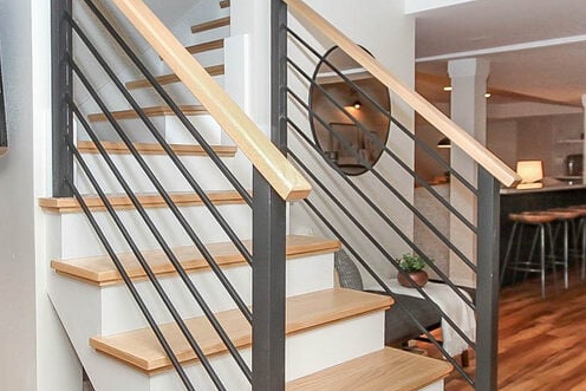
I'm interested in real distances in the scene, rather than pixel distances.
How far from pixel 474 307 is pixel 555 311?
357 centimetres

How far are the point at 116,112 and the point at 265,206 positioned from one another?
6.85 feet

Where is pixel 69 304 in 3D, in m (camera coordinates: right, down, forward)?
(-0.78, 0.38, 2.18)

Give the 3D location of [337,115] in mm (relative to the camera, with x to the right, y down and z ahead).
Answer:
(235, -443, 3767)

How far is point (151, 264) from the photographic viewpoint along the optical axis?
7.11 ft

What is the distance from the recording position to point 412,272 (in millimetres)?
3551

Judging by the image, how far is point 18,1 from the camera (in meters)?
2.39

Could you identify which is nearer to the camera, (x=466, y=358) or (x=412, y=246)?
(x=412, y=246)

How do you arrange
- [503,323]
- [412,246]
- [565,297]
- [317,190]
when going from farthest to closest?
1. [565,297]
2. [503,323]
3. [317,190]
4. [412,246]

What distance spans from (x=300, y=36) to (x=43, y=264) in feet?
5.75

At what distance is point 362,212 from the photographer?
144 inches

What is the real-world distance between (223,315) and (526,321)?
11.7 ft

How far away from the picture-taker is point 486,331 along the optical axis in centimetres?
233

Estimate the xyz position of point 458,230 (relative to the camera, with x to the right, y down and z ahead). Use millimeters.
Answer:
(1444, 327, 5999)

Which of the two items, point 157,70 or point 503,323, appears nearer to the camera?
point 157,70

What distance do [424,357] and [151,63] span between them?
242 cm

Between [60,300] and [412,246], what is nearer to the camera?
[60,300]

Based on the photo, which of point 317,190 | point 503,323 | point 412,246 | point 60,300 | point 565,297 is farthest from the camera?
point 565,297

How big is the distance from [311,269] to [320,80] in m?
1.47

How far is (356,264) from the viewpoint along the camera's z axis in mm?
3609

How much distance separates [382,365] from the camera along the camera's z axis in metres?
2.45

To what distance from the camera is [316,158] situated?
10.9ft

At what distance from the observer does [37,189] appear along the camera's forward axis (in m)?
2.31
